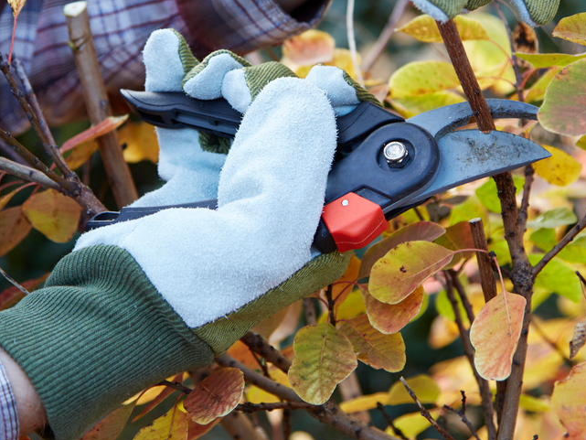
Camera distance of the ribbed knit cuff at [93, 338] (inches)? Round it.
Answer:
17in
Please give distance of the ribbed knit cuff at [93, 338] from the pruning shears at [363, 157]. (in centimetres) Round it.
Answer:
14cm
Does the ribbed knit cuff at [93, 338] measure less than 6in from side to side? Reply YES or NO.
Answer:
YES
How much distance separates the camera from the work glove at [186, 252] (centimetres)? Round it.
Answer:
42cm
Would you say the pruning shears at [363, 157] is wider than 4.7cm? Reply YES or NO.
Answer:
YES
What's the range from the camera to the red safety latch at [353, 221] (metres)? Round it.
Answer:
0.44m
